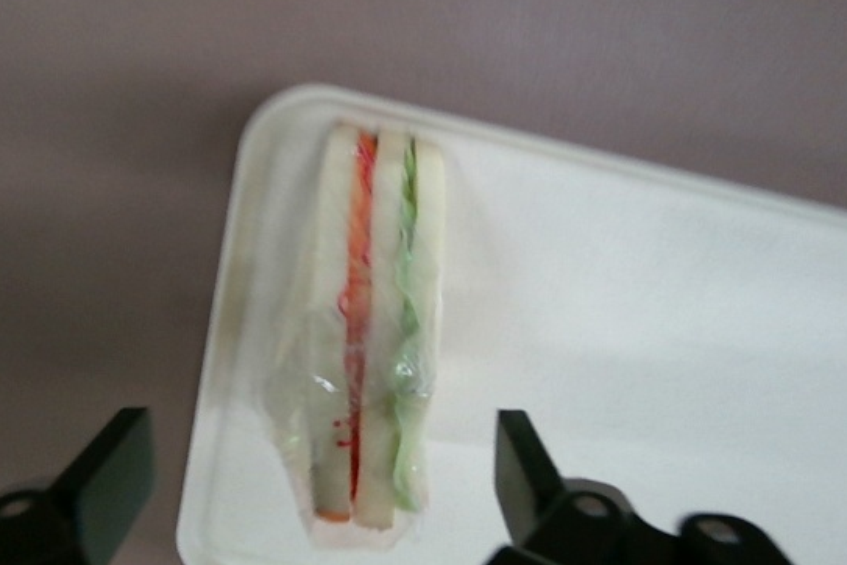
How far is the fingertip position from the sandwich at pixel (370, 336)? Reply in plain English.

The sandwich at pixel (370, 336) is 0.05 meters away.

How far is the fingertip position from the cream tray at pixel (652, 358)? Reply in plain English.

The cream tray at pixel (652, 358) is 0.18 meters away.

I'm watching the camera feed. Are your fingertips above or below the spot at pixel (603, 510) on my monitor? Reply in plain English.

The fingertips appear above the spot at pixel (603, 510) in the camera image.

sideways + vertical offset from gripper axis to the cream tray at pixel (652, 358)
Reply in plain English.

The sideways and vertical offset from the gripper's axis to the cream tray at pixel (652, 358) is 0.14 meters right and 0.03 meters down.

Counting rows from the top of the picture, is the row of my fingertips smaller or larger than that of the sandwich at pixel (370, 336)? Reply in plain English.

The row number is larger for the fingertips.

